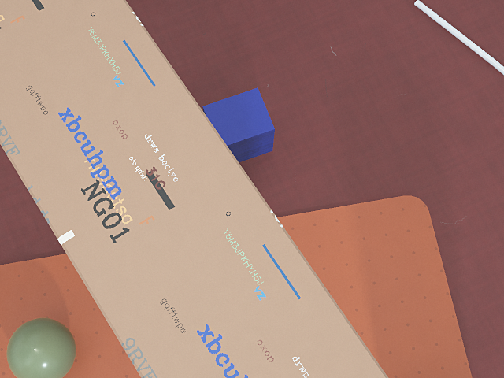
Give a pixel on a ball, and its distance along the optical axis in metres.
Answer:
(41, 350), 0.440 metres

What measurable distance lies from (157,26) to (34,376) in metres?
0.254

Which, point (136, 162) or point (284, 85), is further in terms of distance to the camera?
point (284, 85)

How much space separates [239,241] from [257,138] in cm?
27.1

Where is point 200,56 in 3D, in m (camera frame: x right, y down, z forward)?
(-0.036, -0.093, 0.543)

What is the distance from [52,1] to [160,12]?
12.43 inches

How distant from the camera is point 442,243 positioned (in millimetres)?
503

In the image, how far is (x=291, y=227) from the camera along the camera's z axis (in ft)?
1.651

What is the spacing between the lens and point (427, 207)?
1.668 feet

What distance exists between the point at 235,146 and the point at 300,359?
0.941 ft

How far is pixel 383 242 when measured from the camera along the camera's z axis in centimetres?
50.1

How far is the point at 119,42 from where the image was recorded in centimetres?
24.0

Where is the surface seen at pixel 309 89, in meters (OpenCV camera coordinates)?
(0.040, -0.069, 0.536)

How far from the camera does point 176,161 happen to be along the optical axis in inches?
8.99

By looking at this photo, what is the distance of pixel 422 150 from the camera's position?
523mm

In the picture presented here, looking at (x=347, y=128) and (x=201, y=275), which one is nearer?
(x=201, y=275)

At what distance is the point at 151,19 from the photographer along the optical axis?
551 mm

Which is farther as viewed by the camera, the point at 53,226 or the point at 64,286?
the point at 64,286
